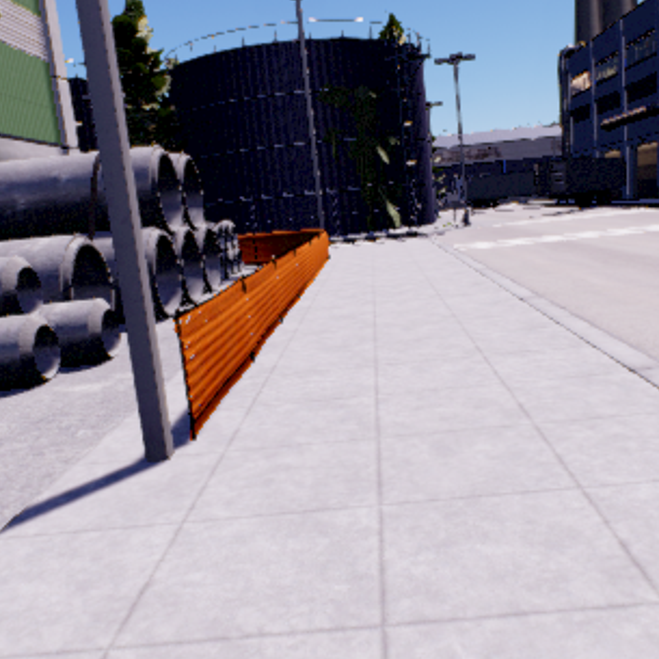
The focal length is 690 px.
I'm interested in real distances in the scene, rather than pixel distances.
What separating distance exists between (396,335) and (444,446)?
14.7ft

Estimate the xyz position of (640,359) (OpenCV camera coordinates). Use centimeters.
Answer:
(318, 30, 692)

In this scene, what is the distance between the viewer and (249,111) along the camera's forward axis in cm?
4323

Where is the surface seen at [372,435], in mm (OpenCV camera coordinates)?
(365, 859, 5667)

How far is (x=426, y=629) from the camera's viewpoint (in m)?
3.06

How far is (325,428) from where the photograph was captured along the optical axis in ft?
19.6

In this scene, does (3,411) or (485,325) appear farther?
(485,325)

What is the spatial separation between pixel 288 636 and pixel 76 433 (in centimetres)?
474

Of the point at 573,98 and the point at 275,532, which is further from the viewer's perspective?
the point at 573,98

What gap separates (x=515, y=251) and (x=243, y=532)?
20615mm

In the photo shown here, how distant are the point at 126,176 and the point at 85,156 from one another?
36.2 ft

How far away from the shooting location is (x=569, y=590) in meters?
3.21

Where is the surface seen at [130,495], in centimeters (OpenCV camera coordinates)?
(-139, 117, 500)

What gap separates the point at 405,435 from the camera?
18.3 feet

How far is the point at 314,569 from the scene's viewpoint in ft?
12.1

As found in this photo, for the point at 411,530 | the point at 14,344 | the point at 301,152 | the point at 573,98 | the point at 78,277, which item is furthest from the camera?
the point at 573,98

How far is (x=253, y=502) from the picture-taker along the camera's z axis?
15.2 feet

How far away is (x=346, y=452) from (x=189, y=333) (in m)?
1.82

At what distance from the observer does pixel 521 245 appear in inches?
1007

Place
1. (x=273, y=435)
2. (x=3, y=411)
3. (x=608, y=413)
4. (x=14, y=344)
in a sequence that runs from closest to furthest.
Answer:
(x=608, y=413) → (x=273, y=435) → (x=3, y=411) → (x=14, y=344)

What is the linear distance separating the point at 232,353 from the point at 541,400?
3.40 meters

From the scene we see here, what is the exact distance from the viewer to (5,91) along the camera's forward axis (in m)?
21.8
